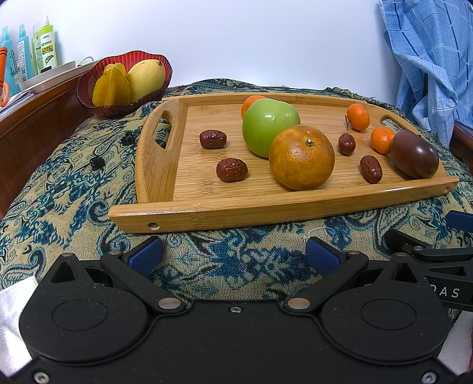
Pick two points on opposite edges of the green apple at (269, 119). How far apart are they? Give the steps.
Physical size: about 5.8 cm
Edges: (246, 144), (286, 102)
Size in the image = sqrt((286 - 246)^2 + (144 - 102)^2) = 58 px
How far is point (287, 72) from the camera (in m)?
0.605
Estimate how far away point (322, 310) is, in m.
0.054
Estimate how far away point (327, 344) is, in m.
0.041
